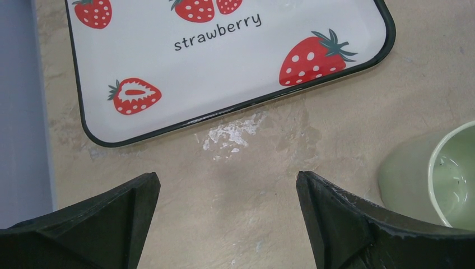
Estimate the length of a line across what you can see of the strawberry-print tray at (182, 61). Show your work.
Real size ~ 31.6 cm
Edge pixels: (75, 73), (353, 73)
Apparent size = 353 - 75 = 278 px
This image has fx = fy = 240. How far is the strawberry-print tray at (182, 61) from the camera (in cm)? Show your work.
Distance = focal length * real size / apparent size = 240 * 31.6 / 278 = 27.3 cm
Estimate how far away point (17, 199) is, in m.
0.266
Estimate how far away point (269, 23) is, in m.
0.278
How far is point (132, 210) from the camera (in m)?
0.113
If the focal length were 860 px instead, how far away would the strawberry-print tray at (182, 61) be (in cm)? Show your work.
Distance = focal length * real size / apparent size = 860 * 31.6 / 278 = 97.8 cm
